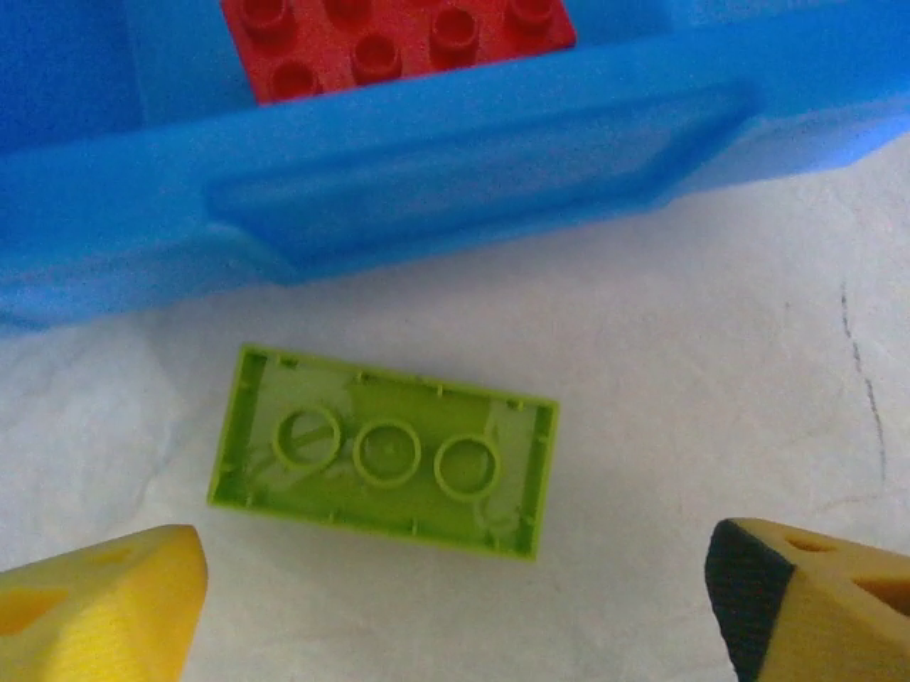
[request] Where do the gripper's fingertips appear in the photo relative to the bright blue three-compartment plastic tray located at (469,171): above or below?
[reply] The gripper's fingertips appear below the bright blue three-compartment plastic tray located at (469,171) in the photo.
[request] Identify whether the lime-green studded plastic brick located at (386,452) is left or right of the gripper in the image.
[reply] The answer is left.
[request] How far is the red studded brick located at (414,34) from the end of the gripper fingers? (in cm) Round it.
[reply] Estimated at 10 centimetres.
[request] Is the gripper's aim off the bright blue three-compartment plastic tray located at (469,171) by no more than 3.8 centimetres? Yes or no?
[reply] No
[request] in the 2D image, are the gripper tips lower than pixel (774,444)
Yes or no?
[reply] Yes.
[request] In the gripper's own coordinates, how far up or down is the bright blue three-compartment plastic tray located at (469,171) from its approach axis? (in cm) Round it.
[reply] Shift 6 centimetres up.
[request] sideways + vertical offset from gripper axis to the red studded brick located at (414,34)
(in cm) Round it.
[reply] Shift 1 centimetre left and 8 centimetres up.
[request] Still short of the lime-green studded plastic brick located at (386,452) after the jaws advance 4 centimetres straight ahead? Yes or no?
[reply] No
